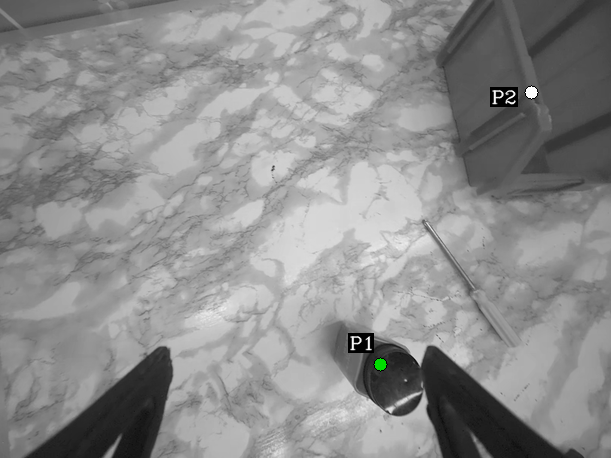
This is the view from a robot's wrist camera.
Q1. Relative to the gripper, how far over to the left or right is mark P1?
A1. 2.8 inches right

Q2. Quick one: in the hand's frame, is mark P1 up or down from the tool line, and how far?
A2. 3.7 inches down

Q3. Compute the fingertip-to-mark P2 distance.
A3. 13.2 inches

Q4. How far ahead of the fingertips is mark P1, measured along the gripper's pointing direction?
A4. 2.6 inches

